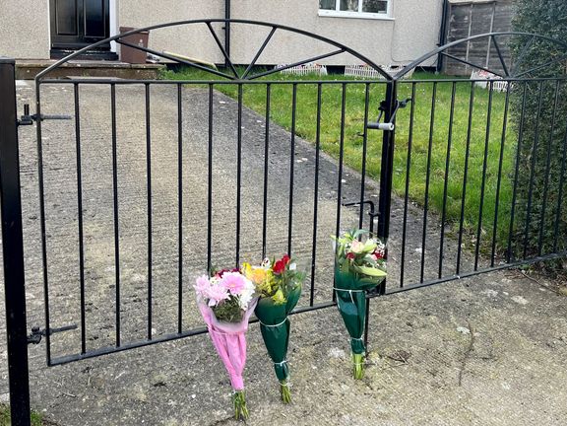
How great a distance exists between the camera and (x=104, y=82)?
2.30 m

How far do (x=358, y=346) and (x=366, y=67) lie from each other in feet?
32.8

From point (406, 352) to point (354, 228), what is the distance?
0.65m

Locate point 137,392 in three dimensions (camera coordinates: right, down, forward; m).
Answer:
(-0.61, 0.75, 2.61)

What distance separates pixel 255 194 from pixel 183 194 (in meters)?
0.57

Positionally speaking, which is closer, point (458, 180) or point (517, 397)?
point (517, 397)

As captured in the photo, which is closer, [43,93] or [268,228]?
[268,228]

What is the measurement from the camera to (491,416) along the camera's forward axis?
105 inches

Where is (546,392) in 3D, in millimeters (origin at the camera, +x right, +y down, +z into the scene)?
(1174, 802, 2868)

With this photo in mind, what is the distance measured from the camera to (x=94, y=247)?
151 inches

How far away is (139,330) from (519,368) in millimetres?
1831

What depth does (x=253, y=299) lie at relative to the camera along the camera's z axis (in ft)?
7.87

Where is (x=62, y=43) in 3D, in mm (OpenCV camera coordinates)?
(-3348, -2559, 9354)

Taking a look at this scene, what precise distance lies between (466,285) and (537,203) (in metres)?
0.76

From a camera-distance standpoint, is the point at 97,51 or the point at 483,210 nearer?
the point at 483,210

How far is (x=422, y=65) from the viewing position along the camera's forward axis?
12.9m

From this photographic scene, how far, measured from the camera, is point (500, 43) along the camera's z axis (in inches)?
466

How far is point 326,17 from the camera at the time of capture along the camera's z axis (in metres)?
11.2

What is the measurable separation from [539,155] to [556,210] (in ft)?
1.20

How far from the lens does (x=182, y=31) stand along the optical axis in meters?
9.62

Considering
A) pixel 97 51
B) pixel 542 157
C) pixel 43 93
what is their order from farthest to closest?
pixel 97 51, pixel 43 93, pixel 542 157

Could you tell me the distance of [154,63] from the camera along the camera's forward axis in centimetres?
890

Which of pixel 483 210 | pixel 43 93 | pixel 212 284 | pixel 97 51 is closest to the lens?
pixel 212 284
